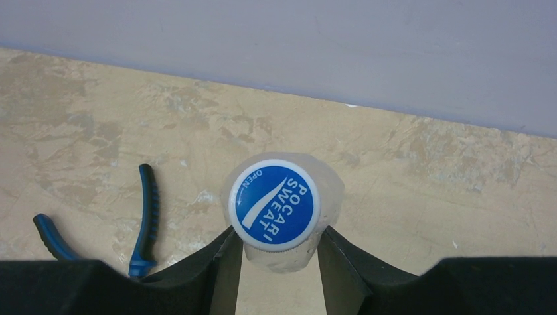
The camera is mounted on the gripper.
<question>depth from camera for the surface at (x=403, y=103)
In mm, please.</question>
<answer>About 331 mm.</answer>
<question>The surface at (x=403, y=103) to the surface at (x=379, y=255), how far, in mm?</question>
<answer>About 173 mm.</answer>
<question>camera to the surface at (x=414, y=115) distance pls
In mm, please.</question>
<answer>About 340 mm.</answer>
<question>Find the real distance, not the image one, between the surface at (x=390, y=245) and the surface at (x=415, y=75). In mm, please.</question>
<answer>About 174 mm.</answer>
<question>Out of the surface at (x=338, y=252) and the surface at (x=487, y=160), which is closer in?</question>
<answer>The surface at (x=338, y=252).</answer>
